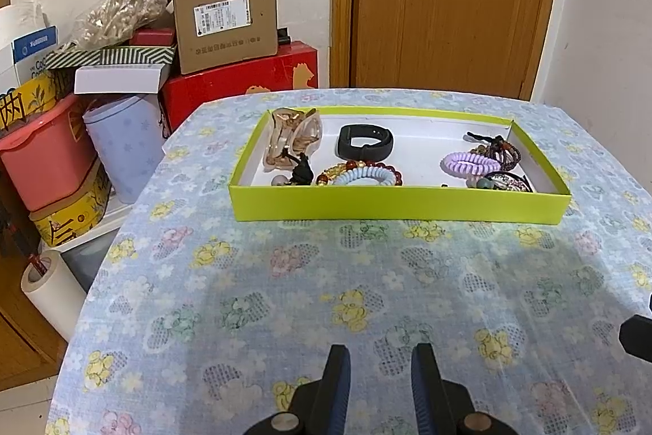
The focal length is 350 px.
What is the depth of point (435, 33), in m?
0.964
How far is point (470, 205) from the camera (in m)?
0.261
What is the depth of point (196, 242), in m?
0.240
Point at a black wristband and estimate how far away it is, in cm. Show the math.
Position in the image: (347, 151)
Endpoints: (338, 140), (393, 145)
Span in pixels = √((393 - 338)² + (145 - 140)²) = 55 px
Physical span ≈ 5.2 cm
Distance from the camera = focal length × physical span / span in pixels = 350 × 5.2 / 55 = 33.1 cm
